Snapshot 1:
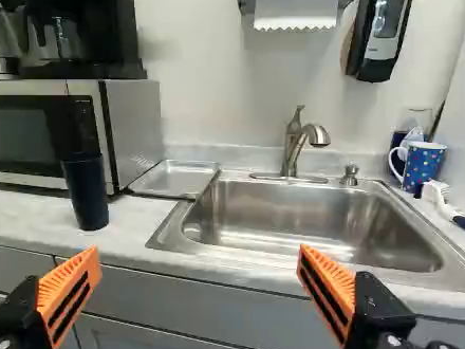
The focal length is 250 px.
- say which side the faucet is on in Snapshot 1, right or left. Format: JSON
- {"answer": "right"}
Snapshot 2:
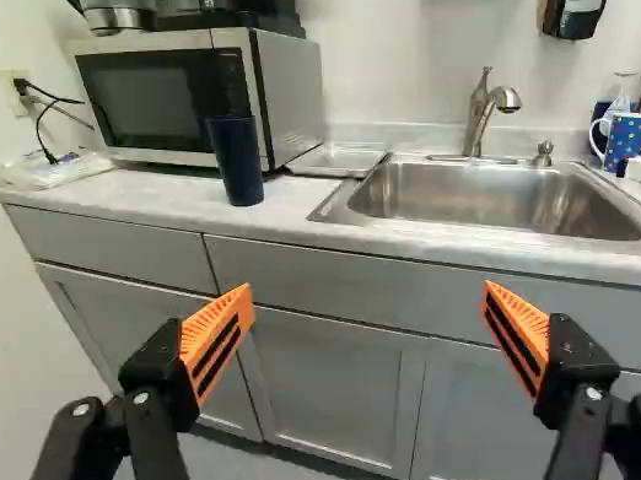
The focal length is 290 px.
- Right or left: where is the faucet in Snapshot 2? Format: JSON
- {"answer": "right"}
